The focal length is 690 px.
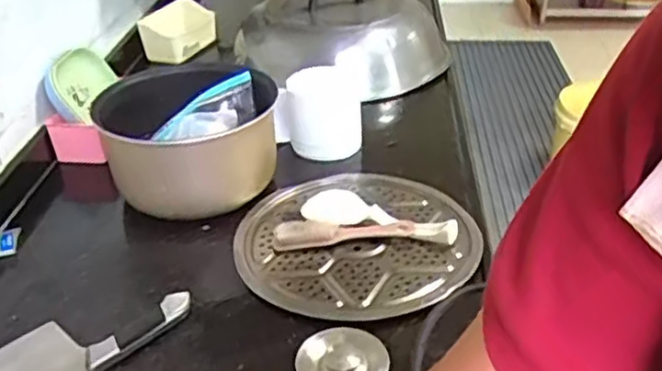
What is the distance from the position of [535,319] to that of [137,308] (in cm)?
55.2

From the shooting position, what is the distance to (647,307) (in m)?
0.233

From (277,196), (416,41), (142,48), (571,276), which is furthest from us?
(142,48)

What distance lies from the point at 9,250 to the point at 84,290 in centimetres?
14.0

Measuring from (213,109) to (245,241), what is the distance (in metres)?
0.202

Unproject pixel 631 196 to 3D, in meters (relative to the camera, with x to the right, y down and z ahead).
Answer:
(0.097, 0.004, 0.224)

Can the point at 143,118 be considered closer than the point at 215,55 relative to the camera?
Yes

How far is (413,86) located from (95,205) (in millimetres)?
575

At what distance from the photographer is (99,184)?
3.339ft

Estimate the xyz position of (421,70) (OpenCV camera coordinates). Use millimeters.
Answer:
(162, -207, 1241)

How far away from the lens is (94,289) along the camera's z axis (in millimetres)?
757

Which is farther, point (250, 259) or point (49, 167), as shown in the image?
point (49, 167)

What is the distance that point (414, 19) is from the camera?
51.35 inches

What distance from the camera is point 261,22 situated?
131.7cm

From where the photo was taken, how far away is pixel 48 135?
3.268 feet

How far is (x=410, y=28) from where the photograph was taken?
49.99 inches

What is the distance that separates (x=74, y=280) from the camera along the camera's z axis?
77.1 centimetres

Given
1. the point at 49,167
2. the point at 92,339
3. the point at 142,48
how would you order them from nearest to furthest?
the point at 92,339
the point at 49,167
the point at 142,48

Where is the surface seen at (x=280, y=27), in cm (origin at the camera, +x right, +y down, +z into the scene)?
(-9.3, -29.5, 128.8)

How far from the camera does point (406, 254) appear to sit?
31.03 inches

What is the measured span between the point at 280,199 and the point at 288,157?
0.512 feet

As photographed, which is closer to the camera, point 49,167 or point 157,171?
point 157,171

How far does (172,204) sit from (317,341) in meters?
0.284
